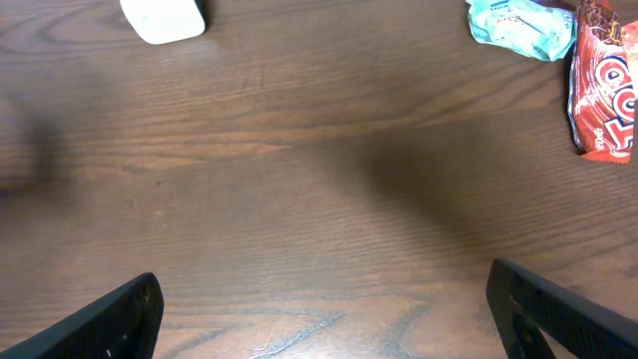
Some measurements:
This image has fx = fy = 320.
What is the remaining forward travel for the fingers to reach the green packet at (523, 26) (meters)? That'd be 0.308 m.
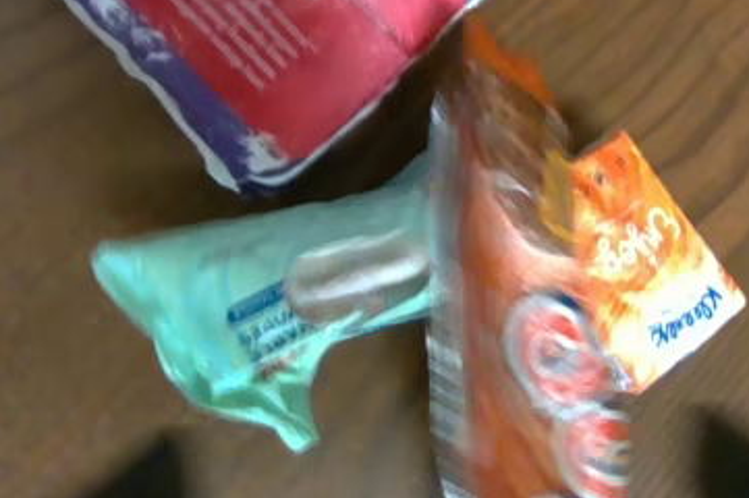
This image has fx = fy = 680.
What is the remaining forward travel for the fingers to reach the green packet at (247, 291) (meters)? That'd be 0.091 m.
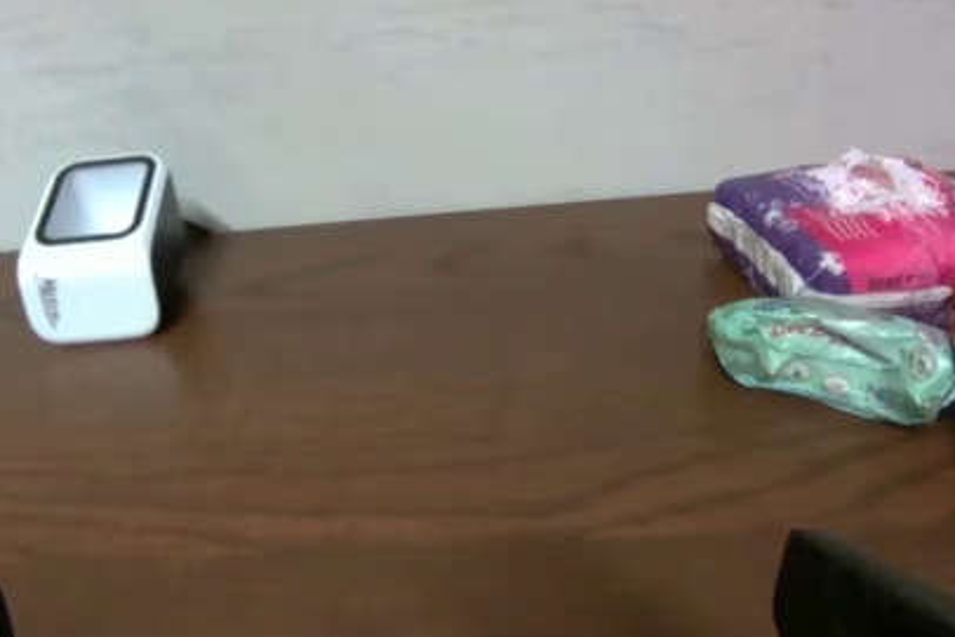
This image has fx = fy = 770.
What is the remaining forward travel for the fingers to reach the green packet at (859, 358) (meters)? That'd be 0.244 m.
